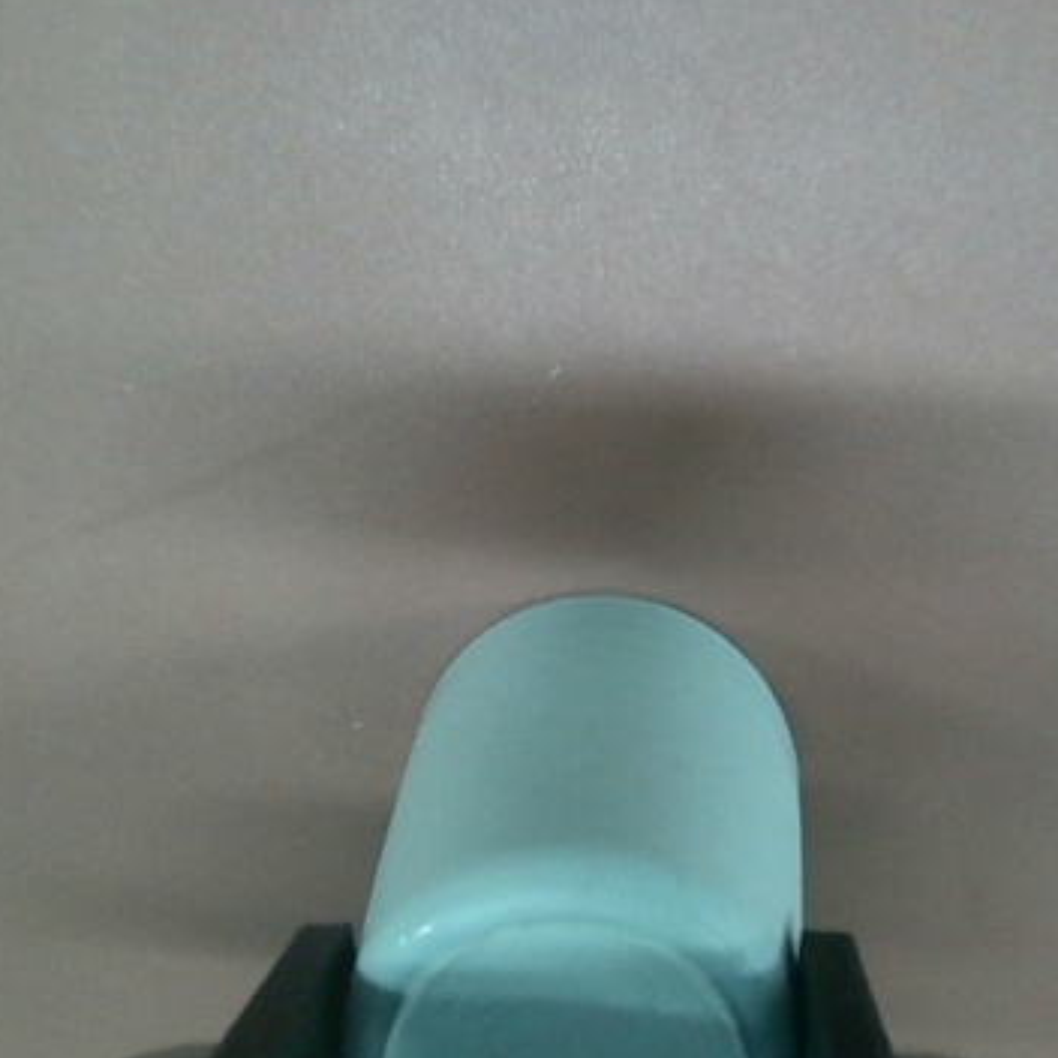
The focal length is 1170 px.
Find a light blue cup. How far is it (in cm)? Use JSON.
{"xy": [569, 1056], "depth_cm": 13.7}
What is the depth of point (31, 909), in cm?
22.4
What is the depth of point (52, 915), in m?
0.23
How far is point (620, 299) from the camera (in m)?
0.20
